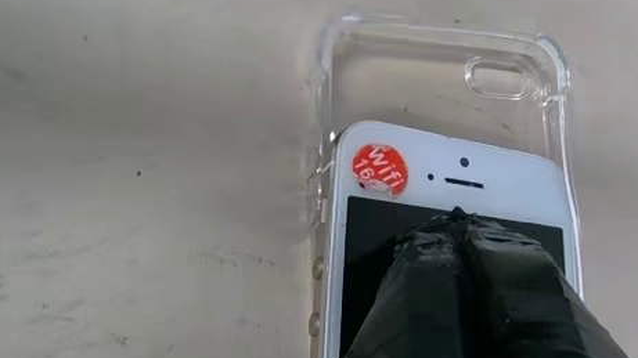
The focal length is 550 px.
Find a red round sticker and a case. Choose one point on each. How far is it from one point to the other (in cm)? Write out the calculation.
Red round sticker: at (378, 165), depth ≈ 10.6 cm
Case: at (486, 86), depth ≈ 13.0 cm
Gap in the image plane ≈ 3.2 cm
Depth gap = 13.0 - 10.6 = 2.4 cm
Total distance = sqrt(gap in the image plane^2 + depth gap^2) = sqrt(3.2^2 + 2.4^2) = 4.0 cm
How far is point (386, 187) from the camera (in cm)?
10.6
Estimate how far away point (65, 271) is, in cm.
9.1
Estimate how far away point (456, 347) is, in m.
0.06
